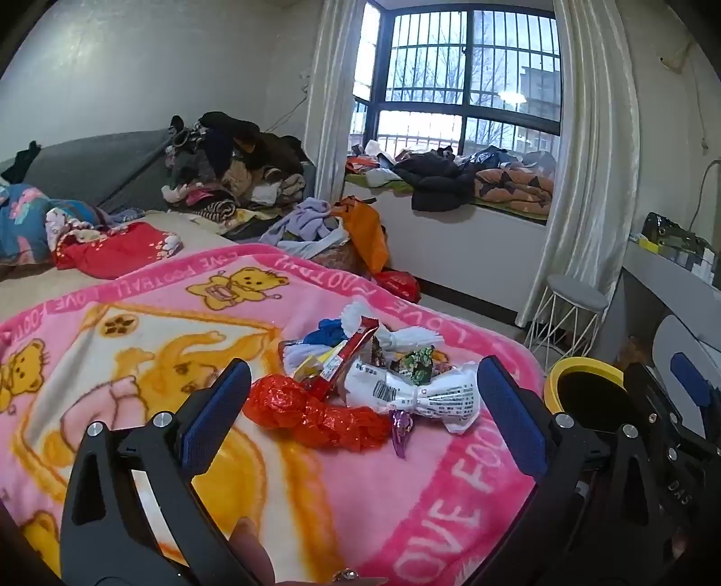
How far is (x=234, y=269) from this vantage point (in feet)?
2.16

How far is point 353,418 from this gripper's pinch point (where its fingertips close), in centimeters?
13.4

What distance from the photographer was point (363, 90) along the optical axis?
7.227ft

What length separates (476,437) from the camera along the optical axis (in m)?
0.27

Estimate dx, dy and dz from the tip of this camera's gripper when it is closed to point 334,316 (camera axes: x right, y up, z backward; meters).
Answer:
(-0.045, -0.017, -0.356)

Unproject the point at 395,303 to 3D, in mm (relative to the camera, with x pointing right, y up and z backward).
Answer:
(67, -32, -532)

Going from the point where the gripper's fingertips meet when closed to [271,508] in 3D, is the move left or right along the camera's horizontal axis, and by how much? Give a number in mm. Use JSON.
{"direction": "left", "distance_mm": 75}

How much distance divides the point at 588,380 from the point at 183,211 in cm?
201.3

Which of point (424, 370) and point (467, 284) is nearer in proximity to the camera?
point (424, 370)

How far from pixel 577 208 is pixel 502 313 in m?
0.80

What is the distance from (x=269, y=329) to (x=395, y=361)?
0.22 m

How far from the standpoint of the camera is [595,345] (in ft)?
3.84

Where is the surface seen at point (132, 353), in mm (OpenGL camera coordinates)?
(-351, -103, -311)

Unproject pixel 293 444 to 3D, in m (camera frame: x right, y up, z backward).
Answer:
(-0.068, -0.158, -0.240)

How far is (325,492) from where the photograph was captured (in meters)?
0.20

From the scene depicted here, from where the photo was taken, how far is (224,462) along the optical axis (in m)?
0.20

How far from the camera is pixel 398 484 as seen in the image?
0.21 meters

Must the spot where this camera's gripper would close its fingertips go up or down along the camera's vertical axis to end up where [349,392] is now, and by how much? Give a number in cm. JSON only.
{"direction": "down", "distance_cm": 6.8}

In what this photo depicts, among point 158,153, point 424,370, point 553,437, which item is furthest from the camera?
point 158,153

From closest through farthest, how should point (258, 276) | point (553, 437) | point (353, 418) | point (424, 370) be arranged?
1. point (553, 437)
2. point (353, 418)
3. point (424, 370)
4. point (258, 276)

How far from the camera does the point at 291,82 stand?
6.321ft

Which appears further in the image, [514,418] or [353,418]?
[353,418]

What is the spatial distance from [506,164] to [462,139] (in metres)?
0.86

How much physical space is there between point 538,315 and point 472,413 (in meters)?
1.20

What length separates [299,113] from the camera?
6.114 ft

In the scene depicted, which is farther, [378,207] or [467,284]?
[378,207]

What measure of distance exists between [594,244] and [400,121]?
2.01 m
